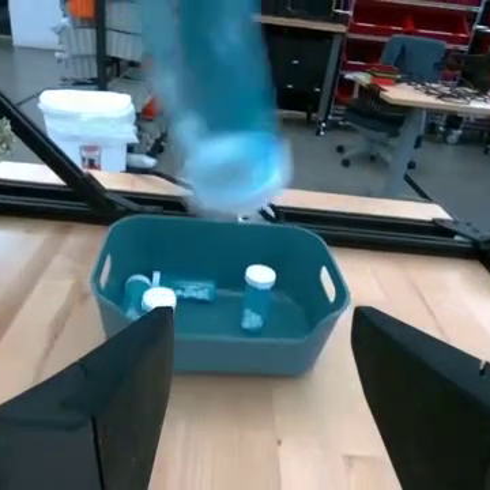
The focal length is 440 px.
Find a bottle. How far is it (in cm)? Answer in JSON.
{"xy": [259, 272], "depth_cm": 39.3}
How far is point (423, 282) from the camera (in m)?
0.526
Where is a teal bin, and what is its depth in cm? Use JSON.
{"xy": [198, 249], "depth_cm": 44.7}
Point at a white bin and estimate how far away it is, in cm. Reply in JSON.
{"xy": [89, 116], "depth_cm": 207.0}
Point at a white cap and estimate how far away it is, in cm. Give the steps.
Pixel: (158, 297)
Opposite edges: (142, 299), (176, 299)
Apparent span = 176 - 142 = 34 px
Physical span ≈ 2.7 cm
Depth = focal length · physical span / apparent span = 440 · 2.7 / 34 = 34.9 cm
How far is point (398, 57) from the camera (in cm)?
321.0
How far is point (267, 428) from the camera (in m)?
0.327
